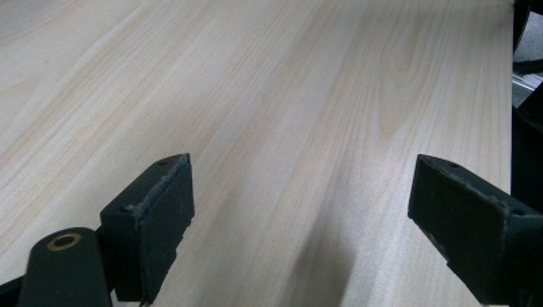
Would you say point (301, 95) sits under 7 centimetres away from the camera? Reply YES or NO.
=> NO
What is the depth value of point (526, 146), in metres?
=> The estimated depth of point (526, 146) from the camera is 0.23 metres.
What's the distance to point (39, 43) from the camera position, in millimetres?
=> In camera coordinates, point (39, 43) has a depth of 153 millimetres.
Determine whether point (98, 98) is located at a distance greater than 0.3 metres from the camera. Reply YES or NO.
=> NO
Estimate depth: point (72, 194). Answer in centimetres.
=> In this image, the depth of point (72, 194) is roughly 12 centimetres.
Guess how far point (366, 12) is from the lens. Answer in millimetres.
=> The distance between the lens and point (366, 12) is 198 millimetres.
